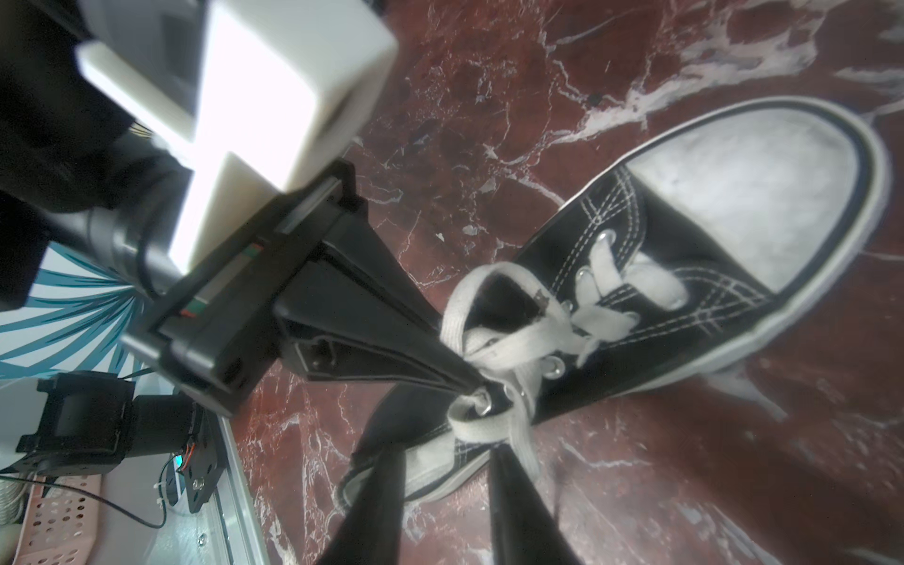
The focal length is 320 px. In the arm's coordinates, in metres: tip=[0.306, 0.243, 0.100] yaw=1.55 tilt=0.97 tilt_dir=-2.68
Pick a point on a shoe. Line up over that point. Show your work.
Shoe: at (707, 238)
Going straight down, the gripper lands at: (543, 437)
Offset right in the picture ≈ 0.080 m
Offset up in the picture ≈ 0.066 m
Picture right, in the arm's axes = (cos(yaw), sin(yaw)) = (cos(1.55), sin(1.55)) = (0.021, 1.000)
Picture up, in the arm's axes = (-sin(yaw), cos(yaw)) = (-1.000, 0.021)
Move = offset right · picture right + offset up · picture up = 0.080 · (0.021, 1.000) + 0.066 · (-1.000, 0.021) = (-0.064, 0.081) m
Goal = tip + move = (0.306, 0.243) + (-0.064, 0.081) = (0.242, 0.324) m
Distance to move = √((-0.064)² + 0.081²) = 0.103 m
Already lined up (within 0.02 m)? 0.103 ≥ 0.02, so no
